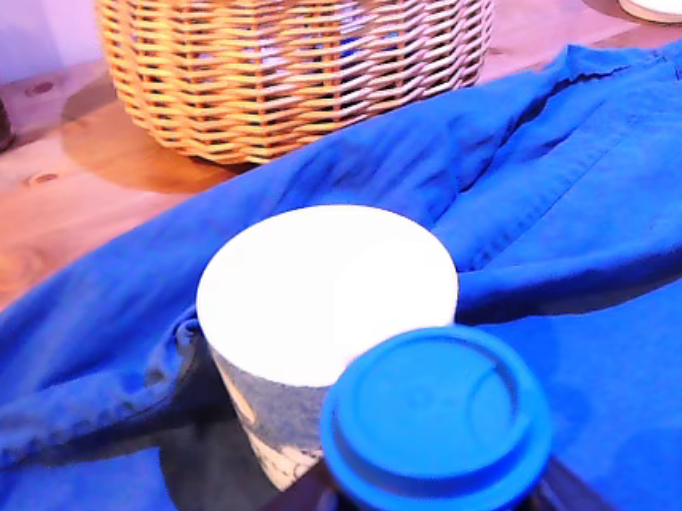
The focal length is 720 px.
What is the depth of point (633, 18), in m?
0.558
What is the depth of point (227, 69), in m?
0.355
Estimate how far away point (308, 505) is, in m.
0.100
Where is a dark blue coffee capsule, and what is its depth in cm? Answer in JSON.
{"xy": [437, 424], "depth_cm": 10.4}
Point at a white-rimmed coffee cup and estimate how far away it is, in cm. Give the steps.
Position in the image: (325, 288)
Edge pixels: (230, 395), (402, 216)
Size in pixels = √((402 − 230)² + (395 − 216)²) = 248 px
True size ≈ 8.6 cm
Distance = focal length × true size ÷ size in pixels = 720 × 8.6 ÷ 248 = 25.0 cm
